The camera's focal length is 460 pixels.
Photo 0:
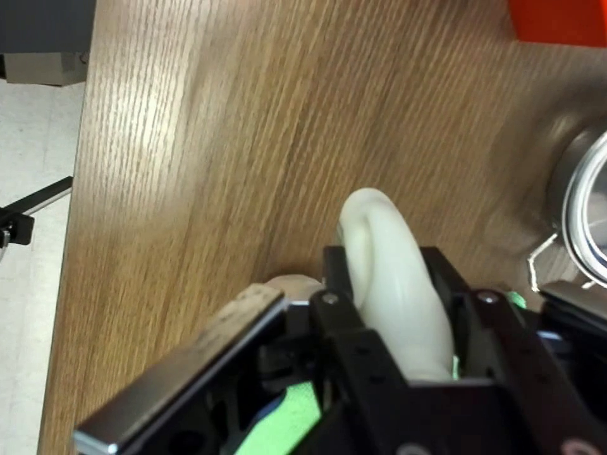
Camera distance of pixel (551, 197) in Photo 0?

23.9 centimetres.

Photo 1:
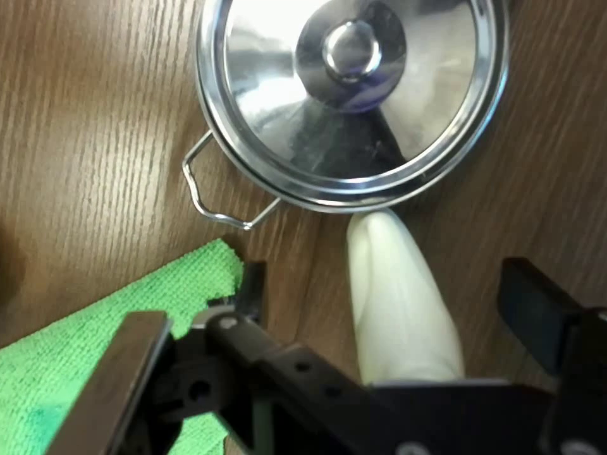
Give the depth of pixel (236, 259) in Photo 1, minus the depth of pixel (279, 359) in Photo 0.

8.1 centimetres.

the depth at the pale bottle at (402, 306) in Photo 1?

14.1 centimetres.

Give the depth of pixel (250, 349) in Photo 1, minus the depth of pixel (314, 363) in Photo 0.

-2.0 centimetres.

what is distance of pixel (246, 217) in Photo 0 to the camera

26.0 centimetres.

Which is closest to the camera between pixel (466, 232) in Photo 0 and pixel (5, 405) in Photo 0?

Pixel (466, 232) in Photo 0.

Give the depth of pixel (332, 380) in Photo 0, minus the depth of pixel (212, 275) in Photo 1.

-9.4 centimetres.

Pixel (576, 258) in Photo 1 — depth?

19.5 centimetres.

